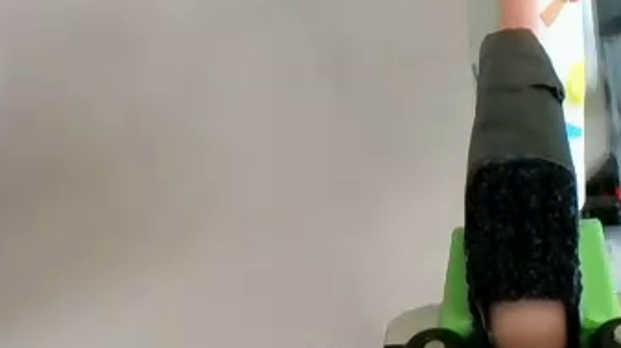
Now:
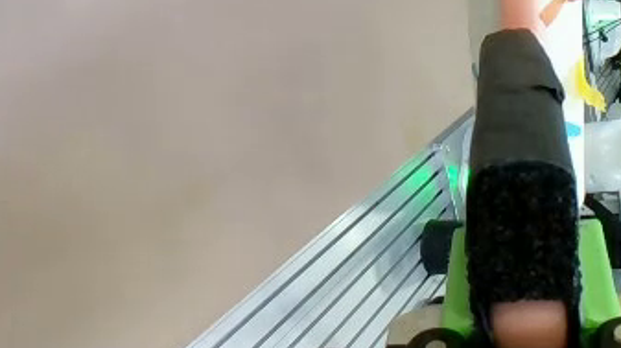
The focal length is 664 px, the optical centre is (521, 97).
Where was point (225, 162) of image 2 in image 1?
[294, 347]
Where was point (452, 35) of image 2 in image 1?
hidden
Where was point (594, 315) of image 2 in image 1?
on the gripper
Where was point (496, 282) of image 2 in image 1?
on the gripper
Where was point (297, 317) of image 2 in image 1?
out of view
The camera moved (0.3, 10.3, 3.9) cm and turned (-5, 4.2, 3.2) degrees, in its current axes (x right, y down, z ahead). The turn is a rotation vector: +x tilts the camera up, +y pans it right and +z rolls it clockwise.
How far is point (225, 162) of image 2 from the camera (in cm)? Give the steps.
Same point in image 1: (294, 347)
Lens distortion: too large to triangulate
Depth by eye ≈ 37.4 cm
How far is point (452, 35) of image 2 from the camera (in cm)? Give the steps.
Same point in image 1: hidden, so can't triangulate
Depth by eye ≈ 72.3 cm
